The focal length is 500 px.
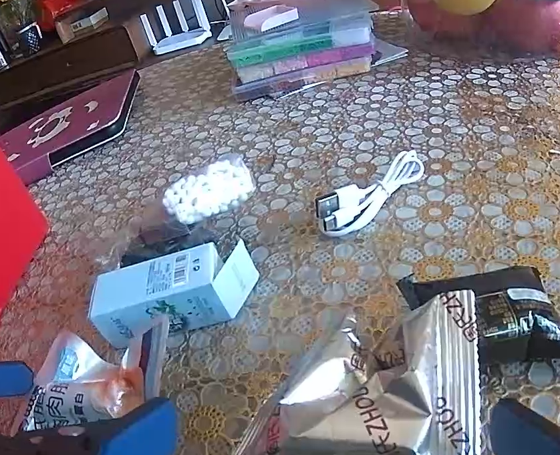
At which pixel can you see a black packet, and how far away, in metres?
(508, 315), 0.171 metres

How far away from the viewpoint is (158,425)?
0.365ft

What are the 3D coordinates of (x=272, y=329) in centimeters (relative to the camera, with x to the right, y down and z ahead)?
(-0.4, 4.9, 24.1)

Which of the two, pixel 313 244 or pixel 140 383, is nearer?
pixel 140 383

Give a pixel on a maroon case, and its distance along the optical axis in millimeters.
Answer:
[70, 125], 509 millimeters

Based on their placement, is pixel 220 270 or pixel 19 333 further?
pixel 19 333

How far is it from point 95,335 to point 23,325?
7.3 centimetres

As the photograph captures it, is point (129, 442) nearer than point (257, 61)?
Yes

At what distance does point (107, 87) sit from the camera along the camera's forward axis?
0.56 m

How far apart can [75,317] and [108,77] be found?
1.85 metres

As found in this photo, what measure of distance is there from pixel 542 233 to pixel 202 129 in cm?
30.1

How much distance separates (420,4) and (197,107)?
0.790 ft

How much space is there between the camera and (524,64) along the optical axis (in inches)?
15.52

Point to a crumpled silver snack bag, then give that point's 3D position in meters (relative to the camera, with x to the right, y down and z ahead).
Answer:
(381, 412), at (0.031, 0.057, 0.143)

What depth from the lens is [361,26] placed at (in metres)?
0.41

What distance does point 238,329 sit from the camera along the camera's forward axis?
0.807ft

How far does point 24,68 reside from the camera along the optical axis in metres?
1.98

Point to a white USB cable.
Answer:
(367, 195)

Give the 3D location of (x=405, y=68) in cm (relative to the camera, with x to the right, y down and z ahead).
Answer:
(11.1, -14.7, 43.0)

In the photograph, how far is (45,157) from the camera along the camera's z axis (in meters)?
0.47

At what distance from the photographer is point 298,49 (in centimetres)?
42.8
